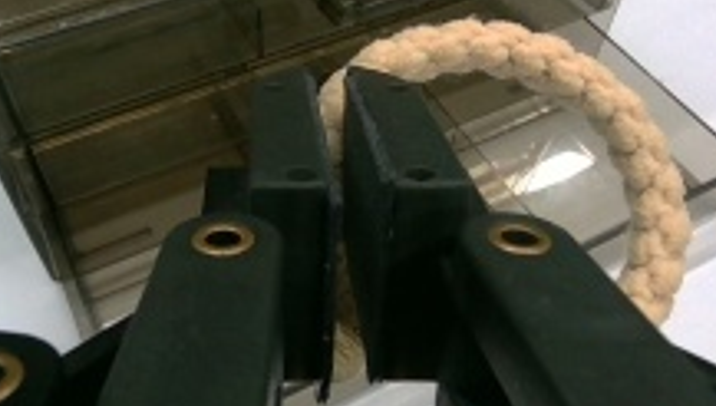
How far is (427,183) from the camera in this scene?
0.260 ft

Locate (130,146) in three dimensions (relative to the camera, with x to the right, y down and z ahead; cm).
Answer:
(-6.9, -1.7, 21.0)

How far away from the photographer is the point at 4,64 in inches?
6.55

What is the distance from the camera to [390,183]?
0.261 feet

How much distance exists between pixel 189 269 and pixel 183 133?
0.16 m

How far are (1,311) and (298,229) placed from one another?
19.4 centimetres

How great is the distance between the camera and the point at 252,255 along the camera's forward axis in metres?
0.07

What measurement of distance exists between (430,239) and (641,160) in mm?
41

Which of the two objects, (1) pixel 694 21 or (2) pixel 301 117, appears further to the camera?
(1) pixel 694 21

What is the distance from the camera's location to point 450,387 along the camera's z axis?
84 millimetres

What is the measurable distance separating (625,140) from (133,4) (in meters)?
0.13

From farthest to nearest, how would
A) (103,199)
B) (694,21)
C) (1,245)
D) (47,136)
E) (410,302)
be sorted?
1. (694,21)
2. (1,245)
3. (103,199)
4. (47,136)
5. (410,302)

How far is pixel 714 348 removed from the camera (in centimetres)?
24.9

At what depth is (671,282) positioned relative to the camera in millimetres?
103

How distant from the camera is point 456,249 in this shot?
79 millimetres

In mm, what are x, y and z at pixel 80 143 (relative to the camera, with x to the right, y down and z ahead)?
(-80, -17, 198)

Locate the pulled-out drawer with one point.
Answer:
[684, 153]

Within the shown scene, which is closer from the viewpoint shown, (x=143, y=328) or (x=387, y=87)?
(x=143, y=328)
